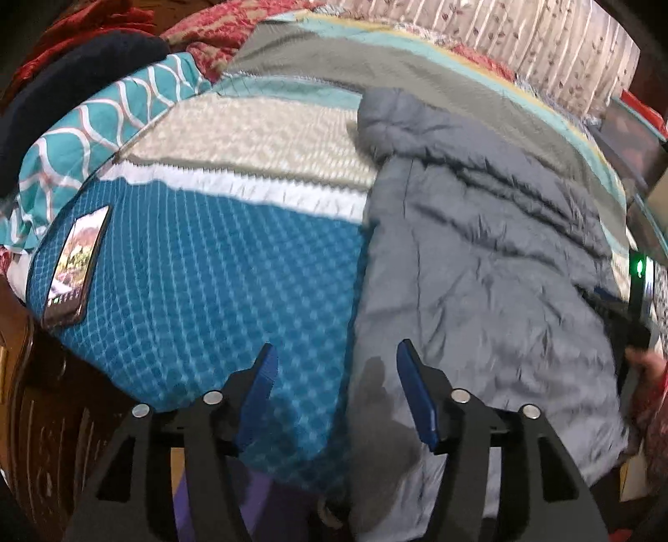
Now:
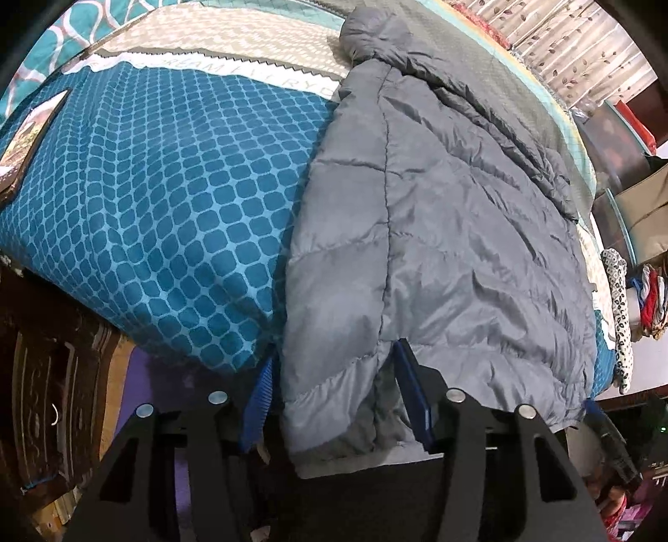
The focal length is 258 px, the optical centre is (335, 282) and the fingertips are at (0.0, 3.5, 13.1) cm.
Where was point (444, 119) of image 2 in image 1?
[469, 209]
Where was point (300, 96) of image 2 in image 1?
[332, 227]
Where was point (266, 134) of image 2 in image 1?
[308, 282]
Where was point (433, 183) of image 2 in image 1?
[460, 301]
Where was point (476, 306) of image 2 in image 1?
[499, 399]
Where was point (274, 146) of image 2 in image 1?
[317, 297]
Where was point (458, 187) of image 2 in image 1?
[482, 290]
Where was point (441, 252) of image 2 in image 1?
[469, 372]
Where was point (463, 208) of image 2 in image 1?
[488, 313]
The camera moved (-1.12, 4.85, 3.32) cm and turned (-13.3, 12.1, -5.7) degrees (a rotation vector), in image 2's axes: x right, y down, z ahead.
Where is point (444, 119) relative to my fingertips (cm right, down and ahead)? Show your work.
In image 1: (469, 209)
Lens distortion: too large to triangulate
Depth ≈ 21.1 cm
Right of the camera ≈ 11.4 cm
Down from the camera ≈ -17.1 cm
From the fingertips = (right, down, depth) − fingertips = (11.4, -17.1, 21.1) − (0.0, 3.5, 13.1) = (11.4, -20.6, 8.0) cm
If I closed now, would that point be between the fingertips? no
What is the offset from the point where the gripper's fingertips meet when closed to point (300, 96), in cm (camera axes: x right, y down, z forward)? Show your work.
In image 1: (332, 227)
Lens distortion: too large to triangulate
Depth ≈ 17.0 cm
Right of the camera ≈ -2.9 cm
Down from the camera ≈ -15.3 cm
From the fingertips = (right, down, depth) − fingertips = (-2.9, -15.3, 17.0) − (0.0, 3.5, 13.1) = (-2.9, -18.8, 3.9) cm
If I closed now, would that point be between the fingertips? no
